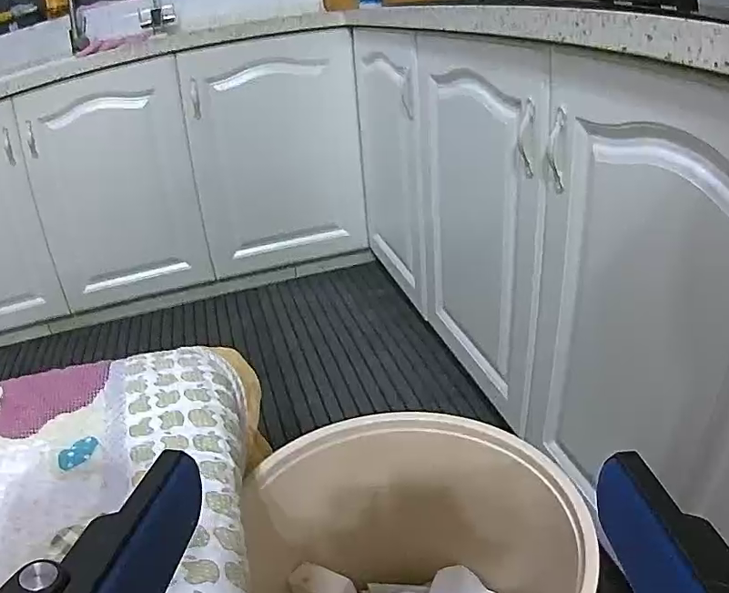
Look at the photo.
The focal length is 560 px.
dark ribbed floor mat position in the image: column 332, row 337
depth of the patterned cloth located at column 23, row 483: 12.8 inches.
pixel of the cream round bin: column 560, row 519
